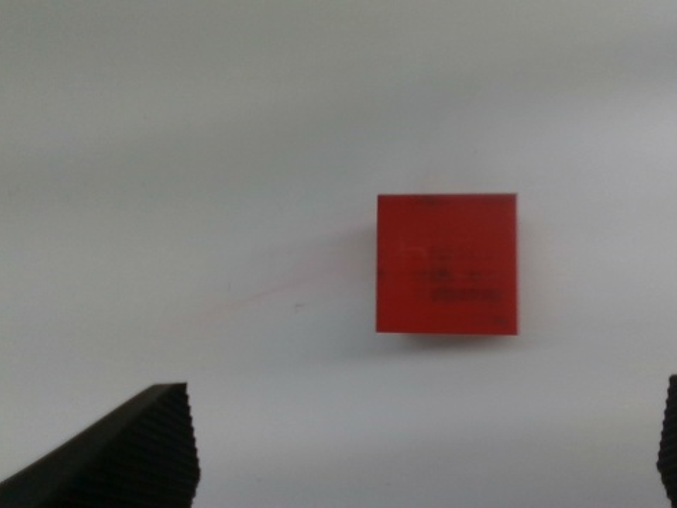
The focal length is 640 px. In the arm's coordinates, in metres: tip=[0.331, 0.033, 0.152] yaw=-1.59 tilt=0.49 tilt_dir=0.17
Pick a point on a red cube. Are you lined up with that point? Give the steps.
Red cube: pixel (447, 264)
Where the gripper would land: (460, 380)
Gap right in the picture ≈ -0.003 m
Gap up in the picture ≈ 0.044 m
Picture right, in the arm's axes = (cos(yaw), sin(yaw)) = (cos(-1.59), sin(-1.59)) = (-0.019, -1.000)
Picture up, in the arm's axes = (-sin(yaw), cos(yaw)) = (1.000, -0.019)
Move = gap right × picture right + gap up × picture up = -0.003 × (-0.019, -1.000) + 0.044 × (1.000, -0.019) = (0.044, 0.002) m
Target = tip + move = (0.331, 0.033) + (0.044, 0.002) = (0.375, 0.035) m
Distance to move = √(0.044² + 0.002²) = 0.044 m
Lined up (within 0.02 m)? 0.044 ≥ 0.02, so no
